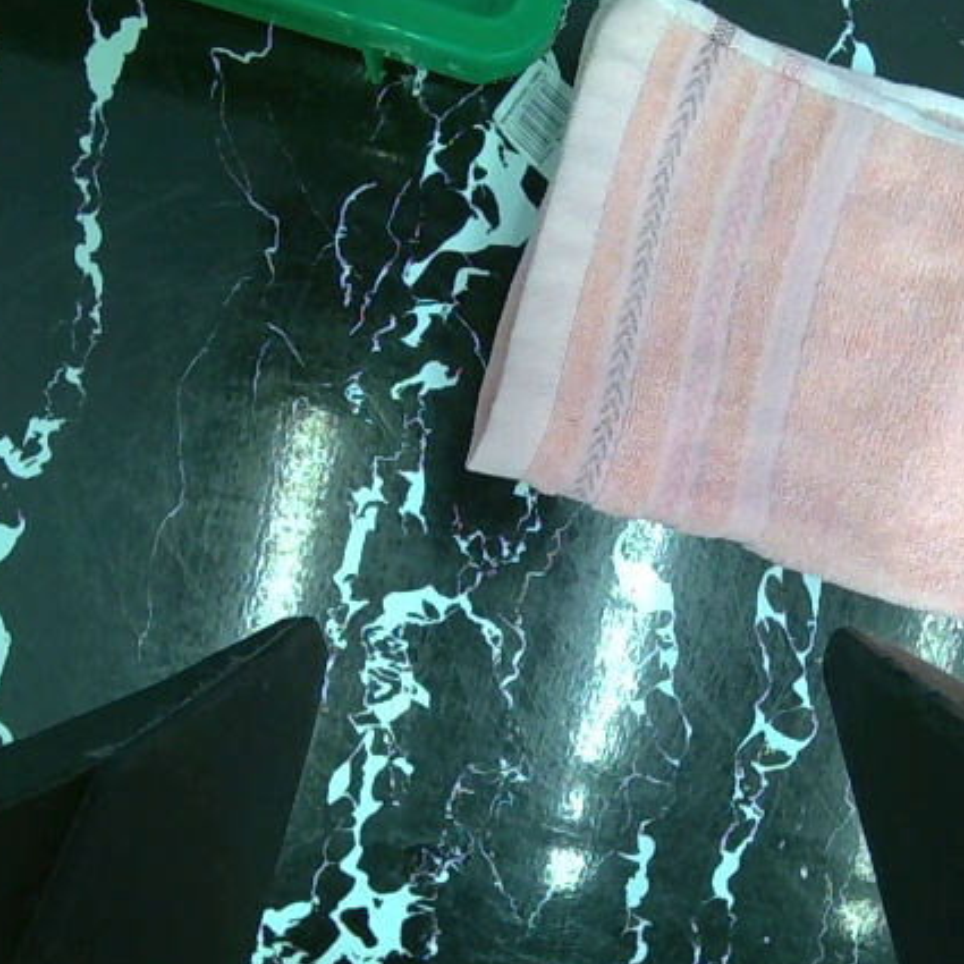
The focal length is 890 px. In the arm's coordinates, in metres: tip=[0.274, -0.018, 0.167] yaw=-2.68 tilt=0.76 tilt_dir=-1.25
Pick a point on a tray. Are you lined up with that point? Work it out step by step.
Tray: at (425, 10)
Where the gripper would land, going straight down: (517, 532)
Error right in the image ≈ -0.028 m
Error up in the image ≈ 0.140 m
Image right, in the arm's axes = (cos(yaw), sin(yaw)) = (cos(-2.68), sin(-2.68)) = (-0.895, -0.445)
Image up, in the arm's axes = (-sin(yaw), cos(yaw)) = (0.445, -0.895)
Move = error right * image right + error up * image up = -0.028 * (-0.895, -0.445) + 0.140 * (0.445, -0.895) = (0.087, -0.113) m
Goal = tip + move = (0.274, -0.018) + (0.087, -0.113) = (0.361, -0.131) m
Distance to move = sqrt(0.087^2 + (-0.113)^2) = 0.143 m
Lined up (within 0.02 m)? 0.143 >= 0.02, so no
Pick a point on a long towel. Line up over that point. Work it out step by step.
Long towel: at (924, 407)
Where the gripper would land, going straight down: (517, 532)
Error right in the image ≈ 0.140 m
Error up in the image ≈ 0.044 m
Image right, in the arm's axes = (cos(yaw), sin(yaw)) = (cos(-2.68), sin(-2.68)) = (-0.895, -0.445)
Image up, in the arm's axes = (-sin(yaw), cos(yaw)) = (0.445, -0.895)
Move = error right * image right + error up * image up = 0.140 * (-0.895, -0.445) + 0.044 * (0.445, -0.895) = (-0.106, -0.102) m
Goal = tip + move = (0.274, -0.018) + (-0.106, -0.102) = (0.168, -0.120) m
Distance to move = sqrt((-0.106)^2 + (-0.102)^2) = 0.147 m
Lined up before the move (within 0.02 m)? 0.147 >= 0.02, so no
